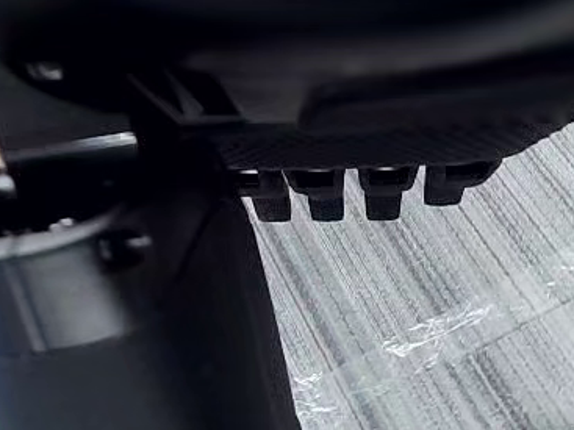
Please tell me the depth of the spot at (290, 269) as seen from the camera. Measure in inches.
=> About 25.5 inches.
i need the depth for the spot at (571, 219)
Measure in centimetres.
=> About 55.1 centimetres.
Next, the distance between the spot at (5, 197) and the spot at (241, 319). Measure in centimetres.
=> About 2.9 centimetres.
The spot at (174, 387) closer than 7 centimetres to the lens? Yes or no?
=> Yes.
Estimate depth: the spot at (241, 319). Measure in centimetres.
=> About 6.0 centimetres.
